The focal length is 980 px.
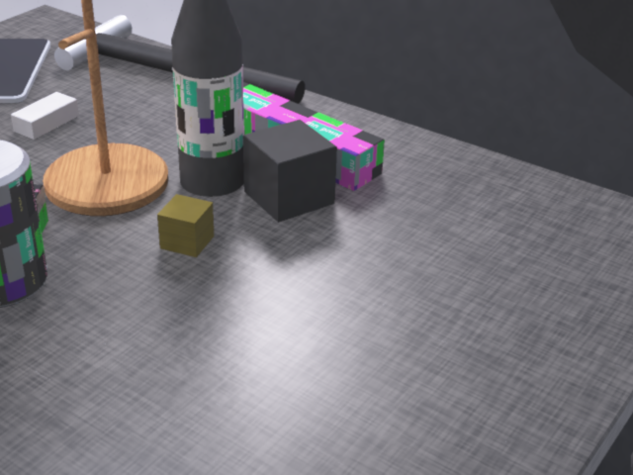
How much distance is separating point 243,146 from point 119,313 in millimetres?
201

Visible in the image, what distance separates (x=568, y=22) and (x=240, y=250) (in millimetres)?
623

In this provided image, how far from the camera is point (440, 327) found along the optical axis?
0.737 metres

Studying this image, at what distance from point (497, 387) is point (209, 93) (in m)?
0.340

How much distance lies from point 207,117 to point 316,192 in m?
0.115

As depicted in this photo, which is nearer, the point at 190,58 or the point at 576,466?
the point at 576,466

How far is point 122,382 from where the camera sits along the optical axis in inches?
26.69

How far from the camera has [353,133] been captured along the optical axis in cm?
90.7

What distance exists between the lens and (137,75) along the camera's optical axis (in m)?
1.087

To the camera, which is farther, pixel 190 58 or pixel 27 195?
pixel 190 58

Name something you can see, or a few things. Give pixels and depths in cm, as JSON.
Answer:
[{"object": "block", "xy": [186, 226], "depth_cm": 78.8}, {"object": "box", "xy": [45, 115], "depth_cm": 96.2}, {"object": "cube", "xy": [290, 169], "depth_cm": 82.5}]

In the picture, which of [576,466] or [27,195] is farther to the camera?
[27,195]

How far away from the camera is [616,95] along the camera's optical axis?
1188 mm

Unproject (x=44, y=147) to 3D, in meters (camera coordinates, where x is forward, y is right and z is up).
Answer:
(0.948, -0.265, 0.087)

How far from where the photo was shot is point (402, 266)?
80.0 centimetres

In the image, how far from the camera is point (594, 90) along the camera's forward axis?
3.941 feet

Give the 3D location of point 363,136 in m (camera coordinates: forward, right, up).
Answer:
(0.903, 0.043, 0.093)

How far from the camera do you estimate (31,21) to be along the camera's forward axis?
121.1 cm
